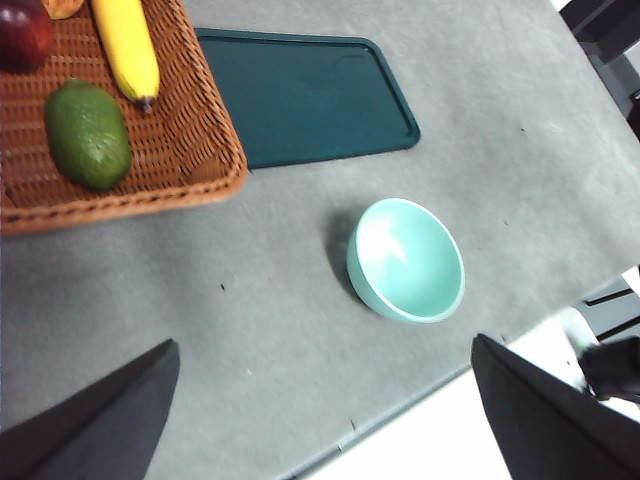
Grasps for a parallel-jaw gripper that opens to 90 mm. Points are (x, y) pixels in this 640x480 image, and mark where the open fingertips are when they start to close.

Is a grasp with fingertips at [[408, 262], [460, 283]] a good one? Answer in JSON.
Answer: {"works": true}

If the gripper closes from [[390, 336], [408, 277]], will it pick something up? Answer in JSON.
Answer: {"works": true}

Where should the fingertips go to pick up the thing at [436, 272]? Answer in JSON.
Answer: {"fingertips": [[401, 278], [433, 339]]}

